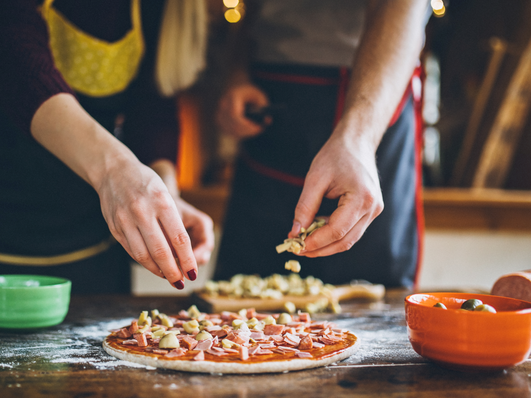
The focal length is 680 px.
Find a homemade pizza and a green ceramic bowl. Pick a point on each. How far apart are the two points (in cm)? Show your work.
Homemade pizza: pixel (230, 342), depth ≈ 80.9 cm
Green ceramic bowl: pixel (20, 300), depth ≈ 86.9 cm
Gap across the image ≈ 27.1 cm
Depth gap = 86.9 - 80.9 = 6.0 cm
Distance = √(gap across the image² + depth gap²) = √(27.1² + 6.0²) = 27.8 cm
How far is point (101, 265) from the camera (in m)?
1.275
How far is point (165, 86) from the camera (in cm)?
129.8
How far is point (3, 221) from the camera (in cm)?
117.9
